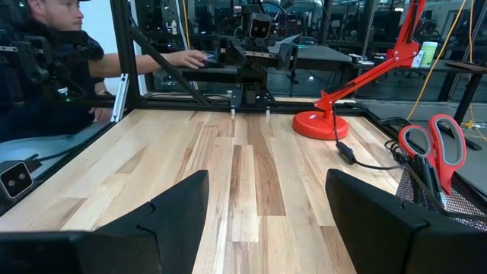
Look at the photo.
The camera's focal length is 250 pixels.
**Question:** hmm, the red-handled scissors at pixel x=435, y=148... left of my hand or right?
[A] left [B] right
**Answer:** B

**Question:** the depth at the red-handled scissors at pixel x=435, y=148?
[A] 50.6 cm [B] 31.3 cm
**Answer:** B

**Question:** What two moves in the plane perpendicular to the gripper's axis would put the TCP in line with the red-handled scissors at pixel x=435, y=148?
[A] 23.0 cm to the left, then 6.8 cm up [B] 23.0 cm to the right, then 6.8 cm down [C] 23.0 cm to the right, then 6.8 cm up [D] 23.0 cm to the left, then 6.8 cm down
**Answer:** B

